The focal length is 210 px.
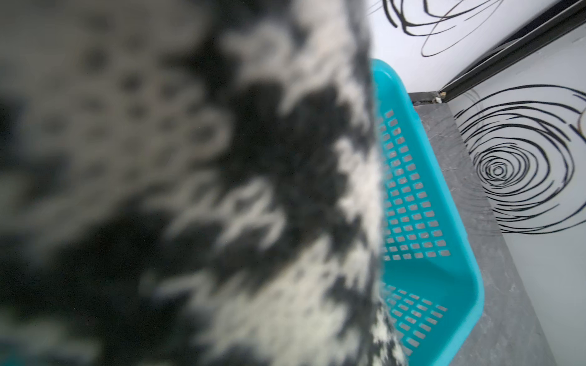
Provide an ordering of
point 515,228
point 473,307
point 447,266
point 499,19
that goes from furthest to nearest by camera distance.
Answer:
1. point 515,228
2. point 499,19
3. point 447,266
4. point 473,307

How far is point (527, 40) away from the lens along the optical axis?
0.408m

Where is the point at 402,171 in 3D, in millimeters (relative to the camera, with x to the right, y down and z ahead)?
(128, -12, 245)

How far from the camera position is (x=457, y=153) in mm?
478

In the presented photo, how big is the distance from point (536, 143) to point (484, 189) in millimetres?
132

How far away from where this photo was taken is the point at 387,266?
27.5 cm

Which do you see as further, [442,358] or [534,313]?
[534,313]

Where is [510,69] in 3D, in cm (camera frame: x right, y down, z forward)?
(47.3, -23.1, 45.5)

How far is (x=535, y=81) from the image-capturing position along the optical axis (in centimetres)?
43.0

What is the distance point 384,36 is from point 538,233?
21.71 inches

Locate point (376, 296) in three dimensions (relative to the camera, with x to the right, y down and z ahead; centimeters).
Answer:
(2.6, 3.3, 6.5)

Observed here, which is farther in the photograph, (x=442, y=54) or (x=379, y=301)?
(x=442, y=54)

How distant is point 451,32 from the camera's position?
1.048 feet

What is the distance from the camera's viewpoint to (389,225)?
0.881 feet

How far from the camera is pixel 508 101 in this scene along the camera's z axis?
1.540 feet

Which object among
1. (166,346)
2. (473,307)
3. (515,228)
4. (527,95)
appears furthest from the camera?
(515,228)

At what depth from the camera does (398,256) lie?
0.266 meters

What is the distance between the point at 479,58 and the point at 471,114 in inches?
5.23

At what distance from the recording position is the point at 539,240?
465mm

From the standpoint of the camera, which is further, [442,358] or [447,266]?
[447,266]

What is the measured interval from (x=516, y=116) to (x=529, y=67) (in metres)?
0.090

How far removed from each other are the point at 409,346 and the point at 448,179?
0.469m

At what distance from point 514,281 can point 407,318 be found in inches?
18.56
